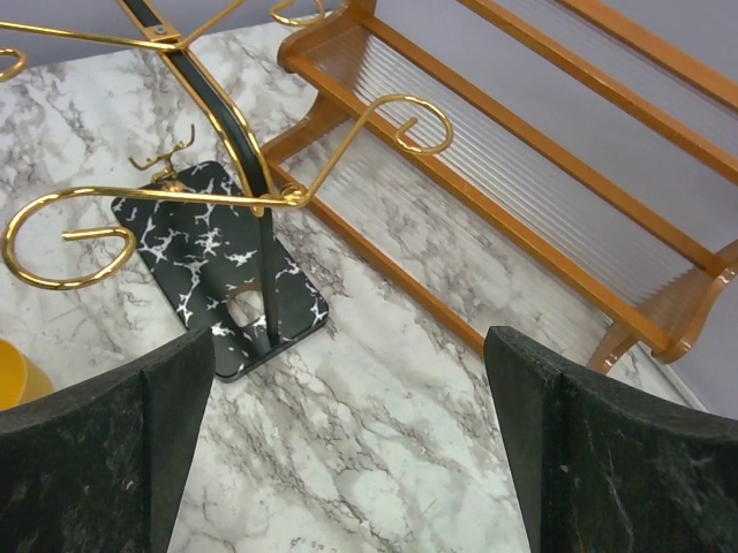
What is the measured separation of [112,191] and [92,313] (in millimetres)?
325

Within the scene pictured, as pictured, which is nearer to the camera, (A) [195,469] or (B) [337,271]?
(A) [195,469]

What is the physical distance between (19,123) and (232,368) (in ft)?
1.457

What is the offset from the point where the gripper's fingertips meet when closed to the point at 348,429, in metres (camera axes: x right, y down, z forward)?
(-0.016, 0.137, 0.317)

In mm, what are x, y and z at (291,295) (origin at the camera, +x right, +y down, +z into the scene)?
(-89, 19, 507)

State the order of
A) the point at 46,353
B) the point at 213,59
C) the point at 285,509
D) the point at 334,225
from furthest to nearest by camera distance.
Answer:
the point at 213,59 > the point at 334,225 > the point at 46,353 > the point at 285,509

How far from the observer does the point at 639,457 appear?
67 mm

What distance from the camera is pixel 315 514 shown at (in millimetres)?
423

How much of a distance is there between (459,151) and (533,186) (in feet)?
0.369

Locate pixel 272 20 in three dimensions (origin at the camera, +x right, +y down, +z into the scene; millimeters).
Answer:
(-175, -459, 799)

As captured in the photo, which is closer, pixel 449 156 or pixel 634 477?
pixel 634 477

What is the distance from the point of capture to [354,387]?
1.602 ft

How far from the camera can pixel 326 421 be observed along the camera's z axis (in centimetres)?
46.6

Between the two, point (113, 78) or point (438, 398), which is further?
point (113, 78)

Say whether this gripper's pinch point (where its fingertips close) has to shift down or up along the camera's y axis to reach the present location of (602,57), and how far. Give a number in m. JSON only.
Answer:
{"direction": "up", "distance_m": 0.207}

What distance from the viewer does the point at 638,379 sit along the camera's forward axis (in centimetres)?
55.5

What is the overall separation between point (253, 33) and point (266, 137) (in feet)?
0.777

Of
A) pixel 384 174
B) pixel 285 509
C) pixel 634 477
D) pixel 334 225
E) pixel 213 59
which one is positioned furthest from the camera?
pixel 213 59

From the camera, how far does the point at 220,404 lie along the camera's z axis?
17.96 inches

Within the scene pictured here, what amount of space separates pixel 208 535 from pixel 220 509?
22 millimetres

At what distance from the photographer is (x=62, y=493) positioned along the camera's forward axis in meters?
0.074

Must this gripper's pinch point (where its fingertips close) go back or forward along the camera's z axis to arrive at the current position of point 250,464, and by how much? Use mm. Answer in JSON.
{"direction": "forward", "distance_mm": 285}

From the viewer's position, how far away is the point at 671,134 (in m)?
0.319

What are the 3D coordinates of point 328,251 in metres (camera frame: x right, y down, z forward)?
(-0.053, -0.033, 0.565)

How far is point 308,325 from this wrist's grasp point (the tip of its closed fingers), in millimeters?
352

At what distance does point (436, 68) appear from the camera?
52.3cm

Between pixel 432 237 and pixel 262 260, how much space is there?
31.1cm
